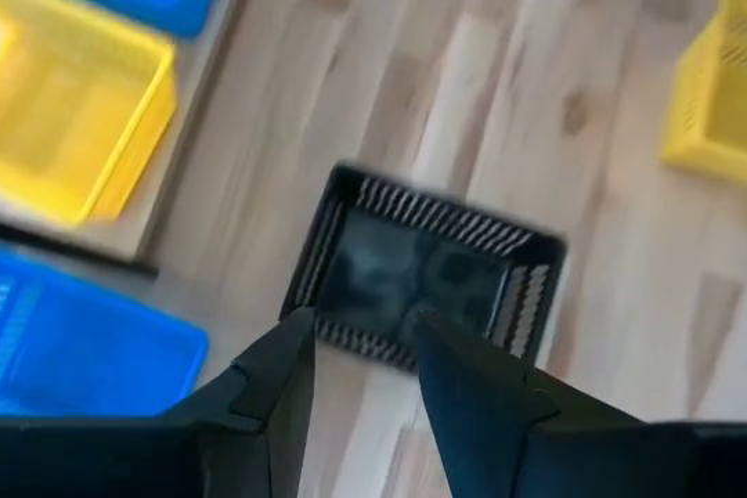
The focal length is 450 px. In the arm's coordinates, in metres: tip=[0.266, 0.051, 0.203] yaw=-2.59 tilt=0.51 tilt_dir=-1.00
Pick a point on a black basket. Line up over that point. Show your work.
Black basket: at (407, 253)
Where the gripper would land: (352, 328)
Offset right in the picture ≈ 0.043 m
Offset up in the picture ≈ 0.055 m
Picture right, in the arm's axes = (cos(yaw), sin(yaw)) = (cos(-2.59), sin(-2.59)) = (-0.852, -0.524)
Picture up, in the arm's axes = (-sin(yaw), cos(yaw)) = (0.524, -0.852)
Move = offset right · picture right + offset up · picture up = 0.043 · (-0.852, -0.524) + 0.055 · (0.524, -0.852) = (-0.008, -0.069) m
Goal = tip + move = (0.266, 0.051) + (-0.008, -0.069) = (0.258, -0.018) m
Length of the move = √((-0.008)² + (-0.069)²) = 0.069 m
Lined up already (within 0.02 m)? 0.069 ≥ 0.02, so no
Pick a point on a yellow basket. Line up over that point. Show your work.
Yellow basket: at (32, 90)
Where the gripper would land: (352, 328)
Offset right in the picture ≈ -0.217 m
Offset up in the picture ≈ 0.162 m
Picture right, in the arm's axes = (cos(yaw), sin(yaw)) = (cos(-2.59), sin(-2.59)) = (-0.852, -0.524)
Picture up, in the arm's axes = (-sin(yaw), cos(yaw)) = (0.524, -0.852)
Move = offset right · picture right + offset up · picture up = -0.217 · (-0.852, -0.524) + 0.162 · (0.524, -0.852) = (0.270, -0.024) m
Goal = tip + move = (0.266, 0.051) + (0.270, -0.024) = (0.536, 0.027) m
Length of the move = √(0.270² + (-0.024)²) = 0.271 m
Lined up already (within 0.02 m)? 0.271 ≥ 0.02, so no
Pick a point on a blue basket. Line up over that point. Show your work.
Blue basket: at (57, 350)
Where the gripper would land: (352, 328)
Offset right in the picture ≈ -0.215 m
Offset up in the picture ≈ -0.016 m
Picture right, in the arm's axes = (cos(yaw), sin(yaw)) = (cos(-2.59), sin(-2.59)) = (-0.852, -0.524)
Picture up, in the arm's axes = (-sin(yaw), cos(yaw)) = (0.524, -0.852)
Move = offset right · picture right + offset up · picture up = -0.215 · (-0.852, -0.524) + (-0.016) · (0.524, -0.852) = (0.175, 0.126) m
Goal = tip + move = (0.266, 0.051) + (0.175, 0.126) = (0.441, 0.177) m
Length of the move = √(0.175² + 0.126²) = 0.216 m
Lined up already (within 0.02 m)? 0.216 ≥ 0.02, so no
